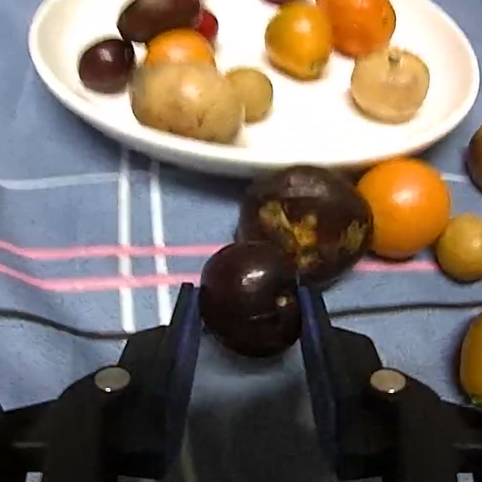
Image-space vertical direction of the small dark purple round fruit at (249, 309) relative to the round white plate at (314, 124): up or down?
down
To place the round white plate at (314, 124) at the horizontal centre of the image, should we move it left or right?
left
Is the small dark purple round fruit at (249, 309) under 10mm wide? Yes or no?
no
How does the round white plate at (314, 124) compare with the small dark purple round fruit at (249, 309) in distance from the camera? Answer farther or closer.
farther
